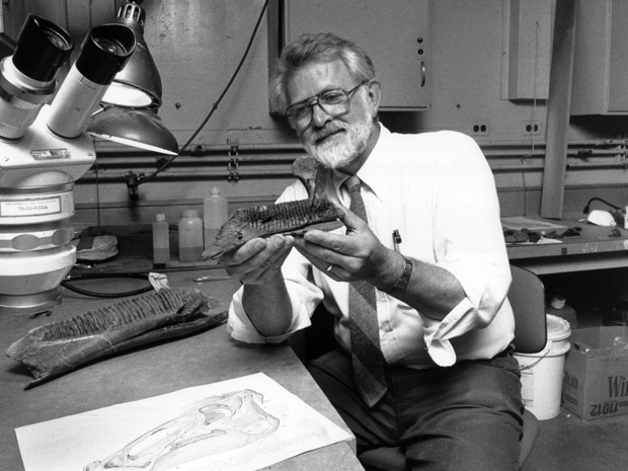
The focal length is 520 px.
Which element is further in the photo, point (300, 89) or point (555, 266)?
point (555, 266)

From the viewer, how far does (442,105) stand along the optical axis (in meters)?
2.91

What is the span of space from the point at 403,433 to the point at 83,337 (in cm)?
80

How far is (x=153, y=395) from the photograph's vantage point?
0.94 meters

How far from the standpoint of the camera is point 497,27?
2934mm

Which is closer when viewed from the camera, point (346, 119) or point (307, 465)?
point (307, 465)

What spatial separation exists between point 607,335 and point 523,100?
1.34 meters

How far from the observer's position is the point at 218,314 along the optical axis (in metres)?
1.29

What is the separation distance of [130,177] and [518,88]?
2133 mm

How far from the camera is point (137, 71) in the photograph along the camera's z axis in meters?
1.24

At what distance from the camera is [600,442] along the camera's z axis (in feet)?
7.31

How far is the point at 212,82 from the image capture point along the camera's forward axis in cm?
256

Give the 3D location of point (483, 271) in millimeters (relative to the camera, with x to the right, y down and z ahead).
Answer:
(389, 84, 1217)

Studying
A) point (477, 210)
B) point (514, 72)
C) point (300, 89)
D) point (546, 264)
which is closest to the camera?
point (477, 210)

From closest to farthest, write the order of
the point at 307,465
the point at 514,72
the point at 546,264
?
1. the point at 307,465
2. the point at 546,264
3. the point at 514,72

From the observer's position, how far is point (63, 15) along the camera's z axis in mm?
2329

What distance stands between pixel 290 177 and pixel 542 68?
5.13 ft

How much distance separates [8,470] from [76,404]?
19 centimetres

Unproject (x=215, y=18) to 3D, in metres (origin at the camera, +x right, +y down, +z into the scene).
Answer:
(-0.48, -1.06, 2.52)

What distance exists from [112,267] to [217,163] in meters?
0.89

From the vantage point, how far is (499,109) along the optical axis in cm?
301

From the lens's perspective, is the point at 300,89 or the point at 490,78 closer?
the point at 300,89

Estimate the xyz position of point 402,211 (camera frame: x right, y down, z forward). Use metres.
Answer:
(0.24, -0.07, 1.42)
